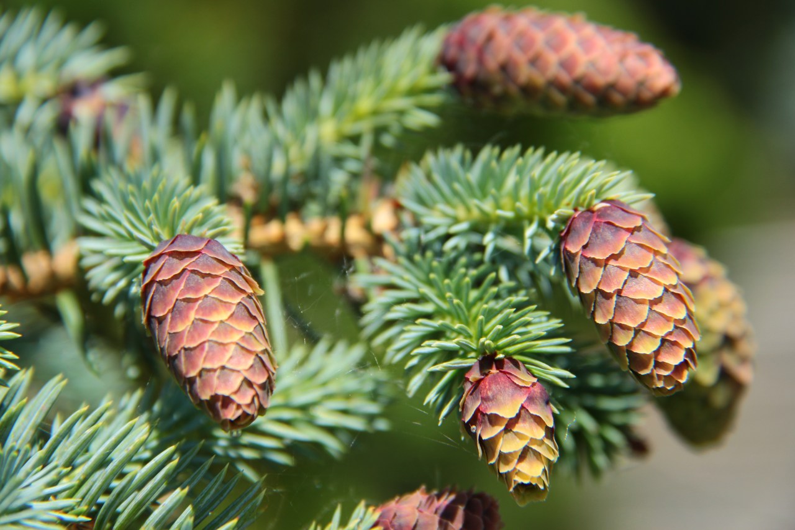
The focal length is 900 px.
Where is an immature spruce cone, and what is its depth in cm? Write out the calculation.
Pixel: (554, 64)
Edge pixels: (442, 50), (678, 81)
Span in the image = sqrt((678 - 442)^2 + (81 - 50)^2) = 238 px
Real span: about 4.3 cm
Depth = focal length * real span / span in the image = 900 * 4.3 / 238 = 16.3 cm
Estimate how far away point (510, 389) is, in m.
0.126
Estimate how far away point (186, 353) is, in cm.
12.2
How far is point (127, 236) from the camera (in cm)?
14.2
